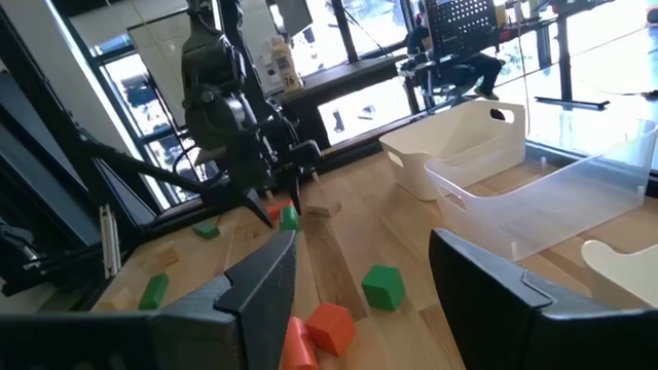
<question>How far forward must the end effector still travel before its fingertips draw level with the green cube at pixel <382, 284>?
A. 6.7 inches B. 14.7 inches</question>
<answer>A. 6.7 inches</answer>
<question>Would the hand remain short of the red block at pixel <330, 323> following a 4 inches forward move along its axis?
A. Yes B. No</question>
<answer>A. Yes</answer>
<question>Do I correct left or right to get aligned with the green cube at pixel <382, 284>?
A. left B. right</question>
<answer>B. right</answer>
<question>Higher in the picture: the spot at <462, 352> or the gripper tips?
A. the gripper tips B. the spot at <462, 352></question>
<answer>A. the gripper tips</answer>
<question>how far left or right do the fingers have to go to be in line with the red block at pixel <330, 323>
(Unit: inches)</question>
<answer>0.6 inches left</answer>
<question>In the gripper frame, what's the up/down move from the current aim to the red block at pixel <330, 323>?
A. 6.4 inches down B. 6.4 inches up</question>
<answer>A. 6.4 inches down</answer>
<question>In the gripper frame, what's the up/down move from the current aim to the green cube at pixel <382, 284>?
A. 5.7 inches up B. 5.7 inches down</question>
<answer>B. 5.7 inches down</answer>
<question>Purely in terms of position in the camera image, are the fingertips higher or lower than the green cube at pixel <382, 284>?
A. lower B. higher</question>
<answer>B. higher</answer>
